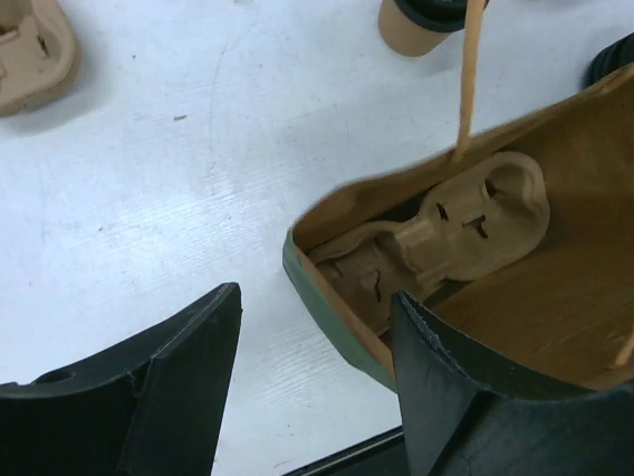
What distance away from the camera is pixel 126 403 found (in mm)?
68

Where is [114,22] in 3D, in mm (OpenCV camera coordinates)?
(-186, -197, 407)

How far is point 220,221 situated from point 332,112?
151 millimetres

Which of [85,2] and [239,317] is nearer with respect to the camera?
[239,317]

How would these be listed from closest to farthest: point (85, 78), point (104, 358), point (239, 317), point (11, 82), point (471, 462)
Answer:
point (471, 462)
point (104, 358)
point (239, 317)
point (11, 82)
point (85, 78)

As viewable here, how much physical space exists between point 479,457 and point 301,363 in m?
0.365

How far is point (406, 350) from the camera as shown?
0.112 m

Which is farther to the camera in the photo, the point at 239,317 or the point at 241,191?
the point at 241,191

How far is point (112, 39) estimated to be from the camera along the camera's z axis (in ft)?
1.331

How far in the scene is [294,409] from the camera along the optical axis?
40.8 centimetres

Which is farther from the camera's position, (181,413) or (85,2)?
(85,2)

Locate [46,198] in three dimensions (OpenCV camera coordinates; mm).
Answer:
(-239, -35, 391)

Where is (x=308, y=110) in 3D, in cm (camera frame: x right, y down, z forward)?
(-0.8, -12.3, 42.6)

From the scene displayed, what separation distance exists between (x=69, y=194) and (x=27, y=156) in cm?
4.9

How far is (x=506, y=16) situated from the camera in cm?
45.9

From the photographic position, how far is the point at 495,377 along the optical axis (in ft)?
0.242

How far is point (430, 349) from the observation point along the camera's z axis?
89 mm

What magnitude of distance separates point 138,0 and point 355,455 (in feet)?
1.552

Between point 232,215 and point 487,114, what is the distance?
0.914 ft

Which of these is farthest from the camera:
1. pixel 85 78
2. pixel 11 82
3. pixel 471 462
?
pixel 85 78

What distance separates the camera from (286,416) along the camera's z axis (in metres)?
0.407

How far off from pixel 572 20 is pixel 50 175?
0.550 m

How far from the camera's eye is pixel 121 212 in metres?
0.399
